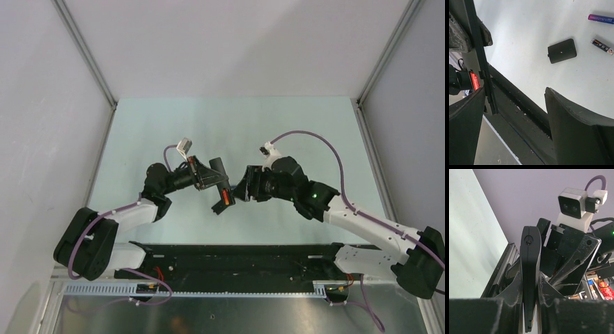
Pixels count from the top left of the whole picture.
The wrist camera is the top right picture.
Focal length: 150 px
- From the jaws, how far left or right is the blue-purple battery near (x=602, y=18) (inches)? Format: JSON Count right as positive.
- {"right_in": 5.8}
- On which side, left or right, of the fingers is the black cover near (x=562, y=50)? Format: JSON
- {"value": "right"}
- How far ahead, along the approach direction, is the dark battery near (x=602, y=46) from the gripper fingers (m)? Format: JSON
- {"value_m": 0.113}
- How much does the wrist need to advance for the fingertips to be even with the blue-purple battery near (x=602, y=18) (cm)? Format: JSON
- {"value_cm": 14.8}
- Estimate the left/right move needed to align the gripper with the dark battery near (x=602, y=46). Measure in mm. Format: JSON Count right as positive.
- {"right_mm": 148}
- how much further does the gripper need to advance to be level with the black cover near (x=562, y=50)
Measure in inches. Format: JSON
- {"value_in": 5.7}
